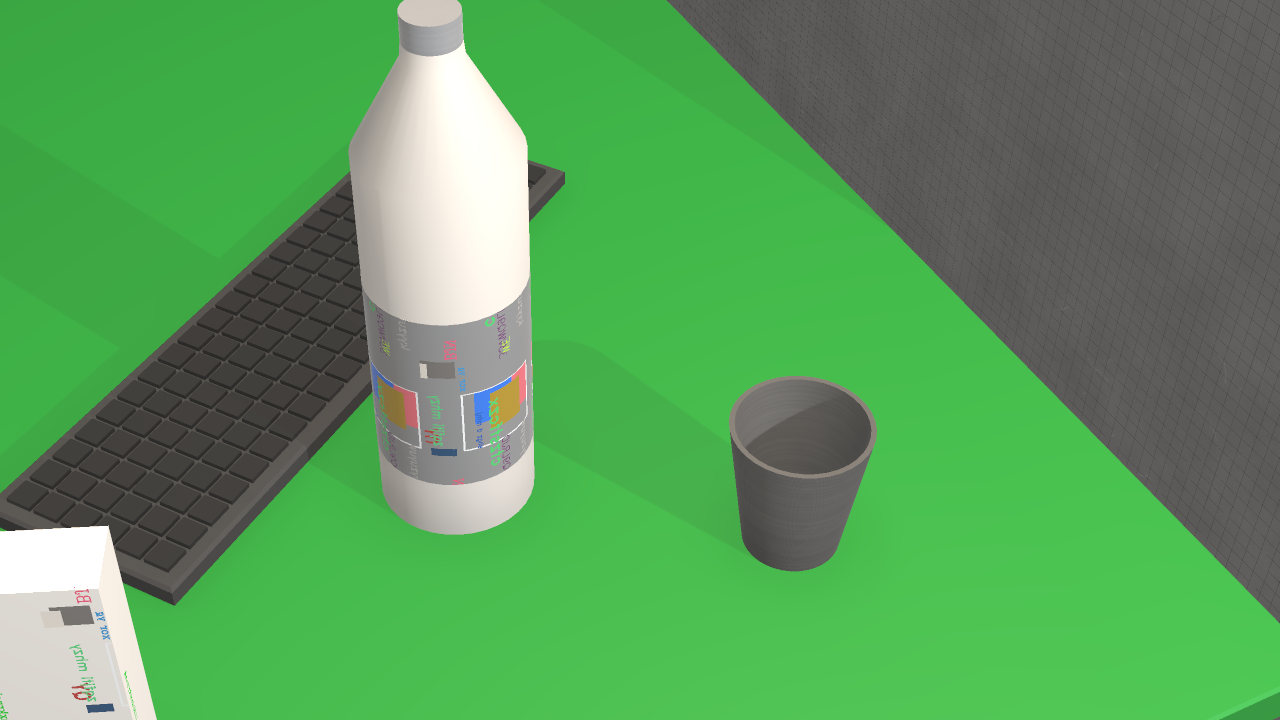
I'd like the distance from the camera to the keyboard at (221, 407). Use cm. 107
Does the camera see the bottle at (446, 282) from a shorter distance than the point at (228, 425)? Yes or no? Yes
Is it the point at (667, 138) or the point at (829, 397) that's closer to the camera? point at (829, 397)
Guess how far the cup at (798, 443) is from the lens. Use cm. 102
Camera-to-point at (509, 115) range? Use cm. 90
Looking at this photo, what's the depth of the point at (503, 462)? Use cm. 100
